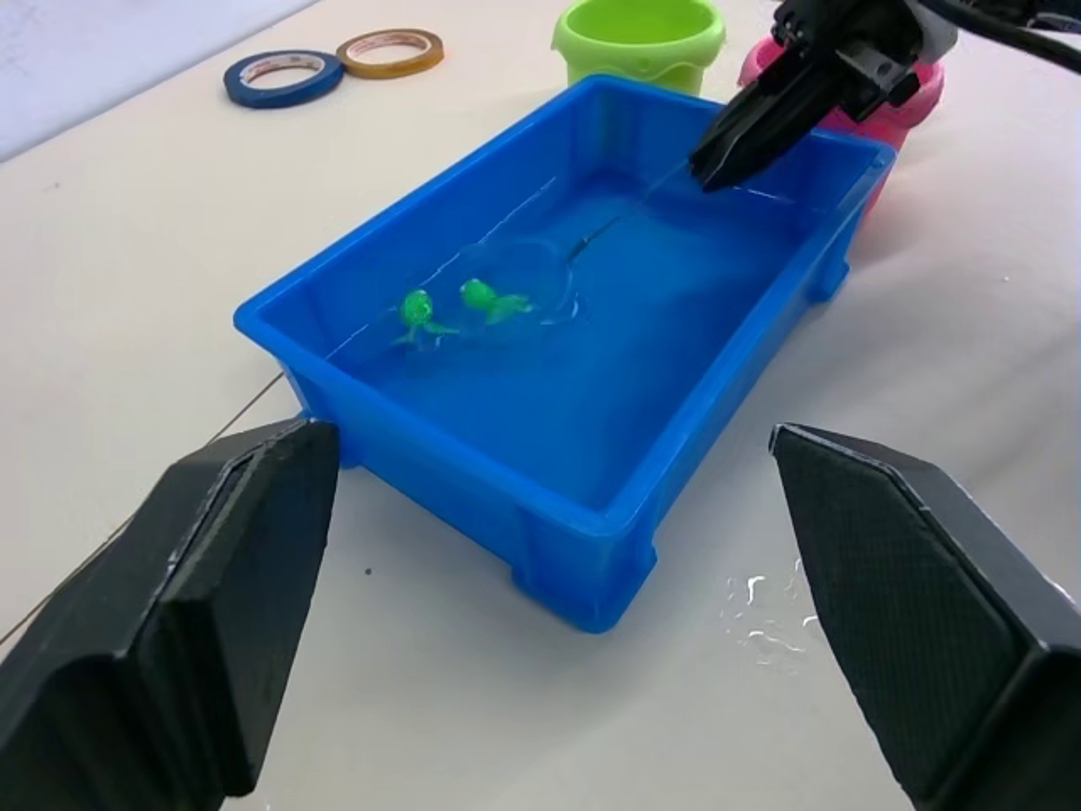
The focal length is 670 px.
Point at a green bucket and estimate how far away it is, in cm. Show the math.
Location: (678, 49)
Edge pixels: (554, 47), (720, 47)
Apparent size = 720 - 554 = 166 px
Real size ≈ 10.0 cm
Depth = focal length · real size / apparent size = 670 · 10.0 / 166 = 40.4 cm
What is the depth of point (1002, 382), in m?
0.292
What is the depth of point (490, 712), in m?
0.199
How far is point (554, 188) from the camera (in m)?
0.381
